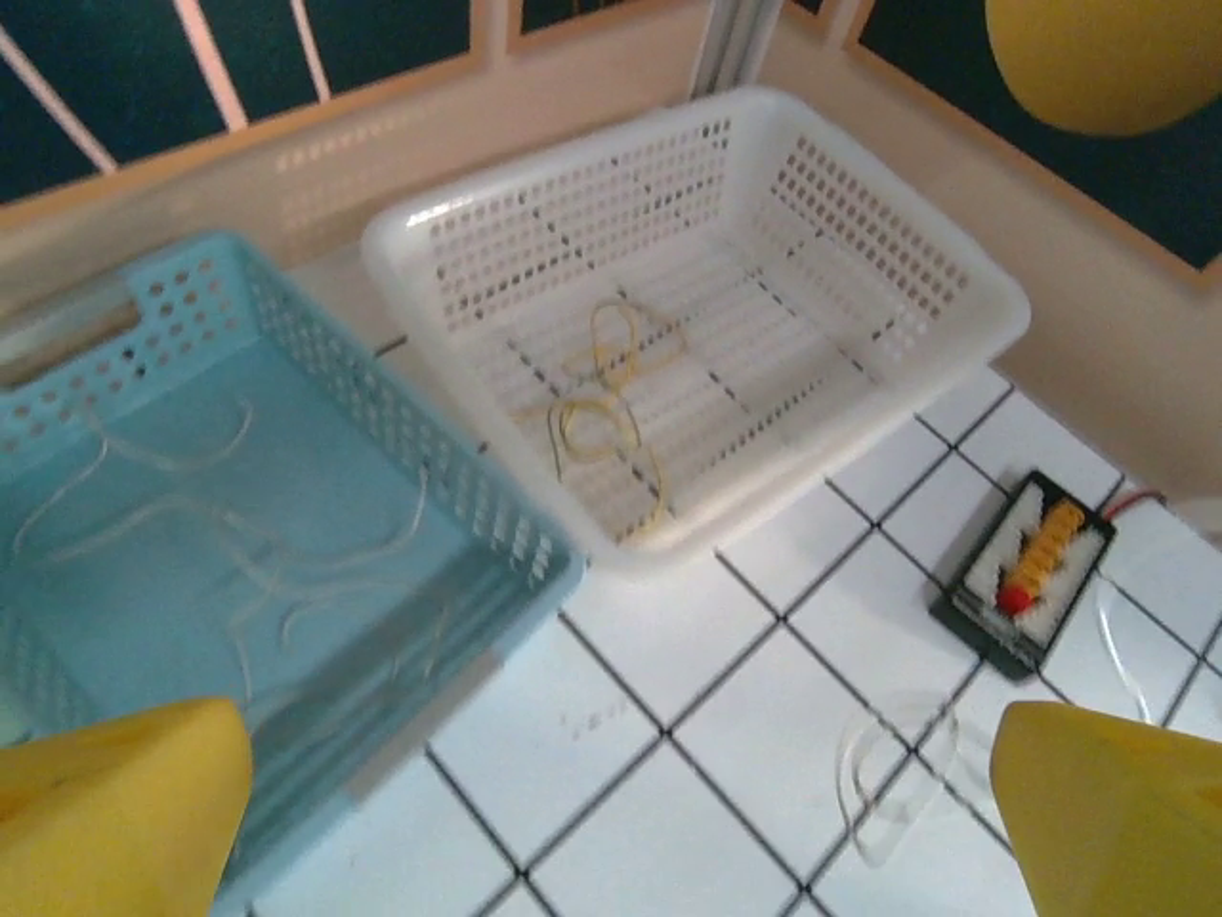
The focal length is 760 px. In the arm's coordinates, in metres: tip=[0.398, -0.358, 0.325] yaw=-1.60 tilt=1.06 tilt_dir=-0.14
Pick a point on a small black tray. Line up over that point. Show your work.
Small black tray: pixel (991, 633)
Where the gripper would land: (490, 902)
Offset right in the picture ≈ 0.283 m
Offset up in the picture ≈ 0.139 m
Picture right, in the arm's axes = (cos(yaw), sin(yaw)) = (cos(-1.60), sin(-1.60)) = (-0.029, -1.000)
Picture up, in the arm's axes = (-sin(yaw), cos(yaw)) = (1.000, -0.029)
Move = offset right × picture right + offset up × picture up = 0.283 × (-0.029, -1.000) + 0.139 × (1.000, -0.029) = (0.131, -0.287) m
Goal = tip + move = (0.398, -0.358) + (0.131, -0.287) = (0.529, -0.645) m
Distance to move = √(0.131² + (-0.287)²) = 0.315 m
Lined up before the move (within 0.02 m)? 0.315 ≥ 0.02, so no
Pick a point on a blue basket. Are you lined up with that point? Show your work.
Blue basket: pixel (432, 449)
Where the gripper would land: (490, 902)
Offset right in the picture ≈ -0.051 m
Offset up in the picture ≈ 0.206 m
Picture right, in the arm's axes = (cos(yaw), sin(yaw)) = (cos(-1.60), sin(-1.60)) = (-0.029, -1.000)
Picture up, in the arm's axes = (-sin(yaw), cos(yaw)) = (1.000, -0.029)
Move = offset right × picture right + offset up × picture up = -0.051 × (-0.029, -1.000) + 0.206 × (1.000, -0.029) = (0.207, 0.045) m
Goal = tip + move = (0.398, -0.358) + (0.207, 0.045) = (0.605, -0.313) m
Distance to move = √(0.207² + 0.045²) = 0.212 m
Lined up (within 0.02 m)? 0.212 ≥ 0.02, so no
